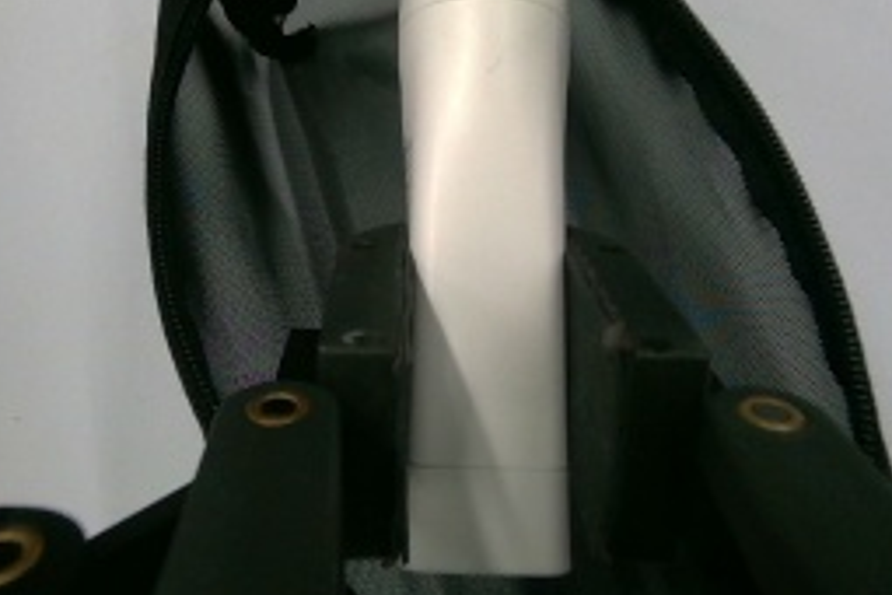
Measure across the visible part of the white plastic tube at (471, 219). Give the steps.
Actual span ≈ 2.0 cm
Endpoints: (409, 219), (563, 220)
Span in the image = √((563 - 409)² + (220 - 219)²) = 154 px
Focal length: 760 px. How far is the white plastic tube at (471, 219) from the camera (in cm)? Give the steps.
Distance = focal length × actual span / span in the image = 760 × 2.0 / 154 = 9.9 cm
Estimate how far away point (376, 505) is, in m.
0.076
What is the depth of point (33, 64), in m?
0.217
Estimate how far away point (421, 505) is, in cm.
8.6
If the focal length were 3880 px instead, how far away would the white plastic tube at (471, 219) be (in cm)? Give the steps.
Distance = focal length × actual span / span in the image = 3880 × 2.0 / 154 = 50.4 cm
